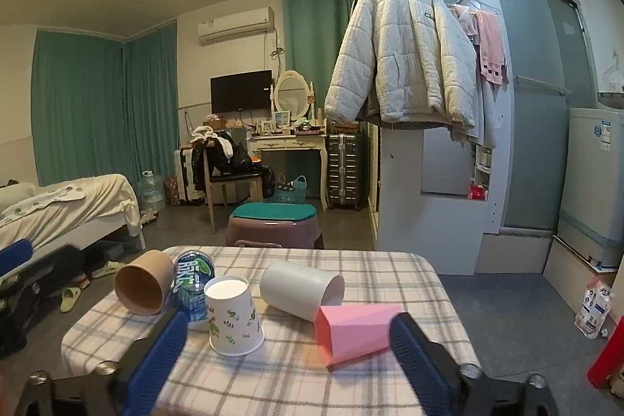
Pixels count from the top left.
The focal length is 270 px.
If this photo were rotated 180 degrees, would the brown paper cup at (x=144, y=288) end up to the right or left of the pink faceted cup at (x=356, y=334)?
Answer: Right.
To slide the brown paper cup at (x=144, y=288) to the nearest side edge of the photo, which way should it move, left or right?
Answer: Left.
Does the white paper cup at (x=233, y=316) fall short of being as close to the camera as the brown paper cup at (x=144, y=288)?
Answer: No.
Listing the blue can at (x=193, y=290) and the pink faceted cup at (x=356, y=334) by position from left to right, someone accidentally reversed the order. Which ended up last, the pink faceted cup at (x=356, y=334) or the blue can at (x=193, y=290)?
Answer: The blue can.
